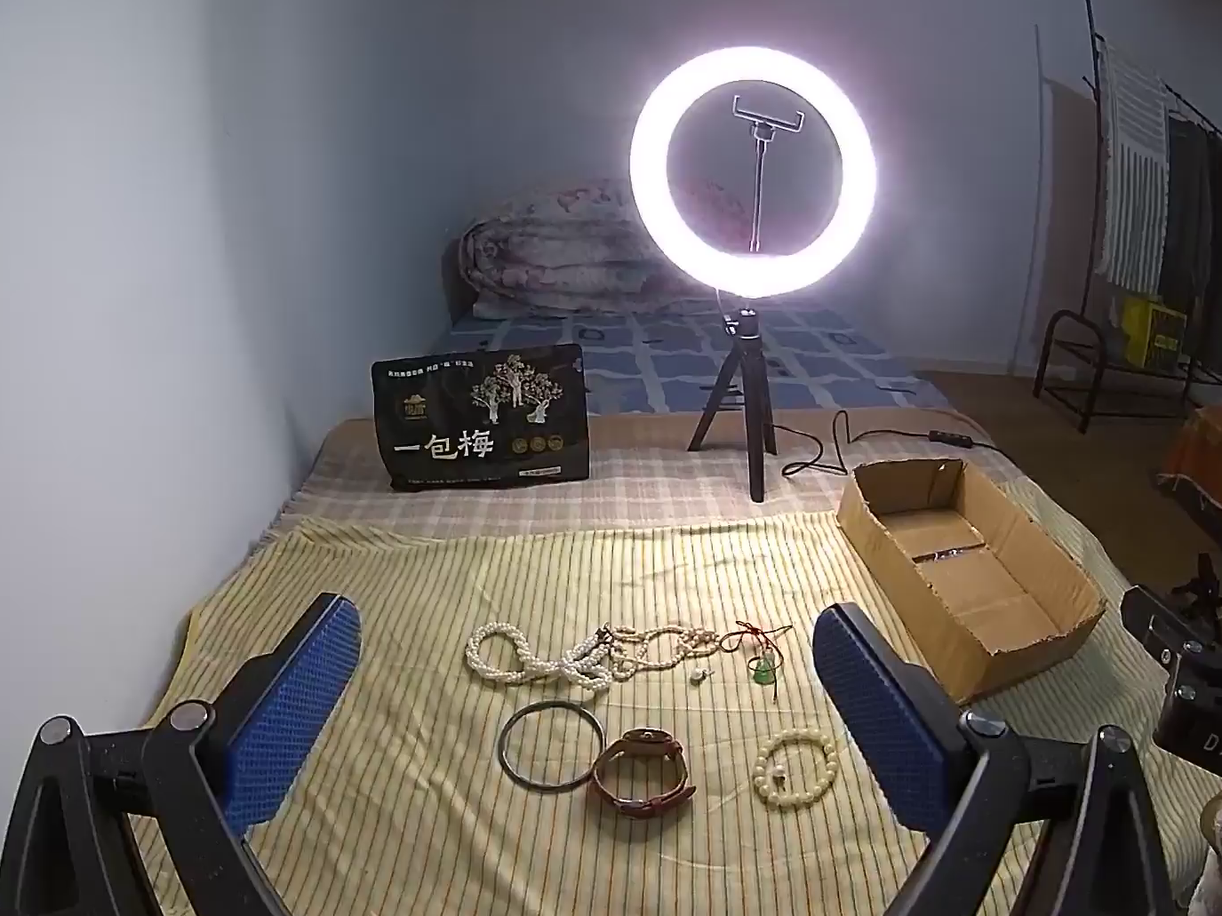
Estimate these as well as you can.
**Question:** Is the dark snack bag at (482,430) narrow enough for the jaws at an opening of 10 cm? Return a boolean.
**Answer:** False

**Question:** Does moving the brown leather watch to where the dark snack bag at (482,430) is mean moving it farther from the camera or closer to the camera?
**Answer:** Farther.

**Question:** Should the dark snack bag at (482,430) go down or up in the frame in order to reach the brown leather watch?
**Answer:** Down.

